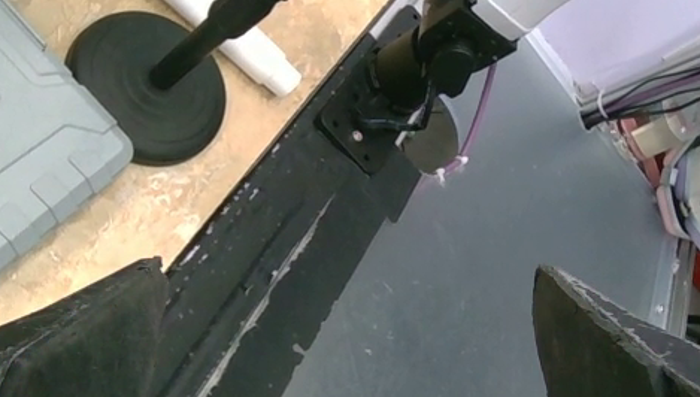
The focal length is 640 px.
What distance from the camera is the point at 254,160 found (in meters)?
0.488

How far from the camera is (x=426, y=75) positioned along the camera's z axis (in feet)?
1.719

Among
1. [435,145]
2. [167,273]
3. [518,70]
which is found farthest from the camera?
[518,70]

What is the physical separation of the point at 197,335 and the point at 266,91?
198 millimetres

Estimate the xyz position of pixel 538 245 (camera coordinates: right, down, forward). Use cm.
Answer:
(20.3, 5.0, 68.1)

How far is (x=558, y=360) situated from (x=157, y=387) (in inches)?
12.82

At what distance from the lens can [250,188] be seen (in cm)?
47.6

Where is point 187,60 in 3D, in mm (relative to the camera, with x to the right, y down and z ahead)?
(-99, -85, 395)

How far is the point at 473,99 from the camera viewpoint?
67.8 centimetres

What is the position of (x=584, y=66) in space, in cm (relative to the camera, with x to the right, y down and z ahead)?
(31.1, -17.5, 82.4)

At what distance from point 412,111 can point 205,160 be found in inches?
7.67

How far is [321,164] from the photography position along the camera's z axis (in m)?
0.520

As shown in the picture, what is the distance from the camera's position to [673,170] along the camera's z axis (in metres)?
0.850

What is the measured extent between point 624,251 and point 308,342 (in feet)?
1.634

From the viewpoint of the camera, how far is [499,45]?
480 mm

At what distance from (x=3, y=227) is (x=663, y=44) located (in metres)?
0.744

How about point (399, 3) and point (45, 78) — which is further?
point (399, 3)

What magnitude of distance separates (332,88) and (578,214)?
14.35 inches

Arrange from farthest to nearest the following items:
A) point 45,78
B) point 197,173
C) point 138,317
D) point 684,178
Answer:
point 684,178
point 197,173
point 45,78
point 138,317

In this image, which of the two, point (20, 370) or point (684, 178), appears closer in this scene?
point (20, 370)

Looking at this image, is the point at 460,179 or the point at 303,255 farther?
the point at 460,179

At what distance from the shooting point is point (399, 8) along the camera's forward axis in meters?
0.643

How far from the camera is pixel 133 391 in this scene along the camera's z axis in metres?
0.131
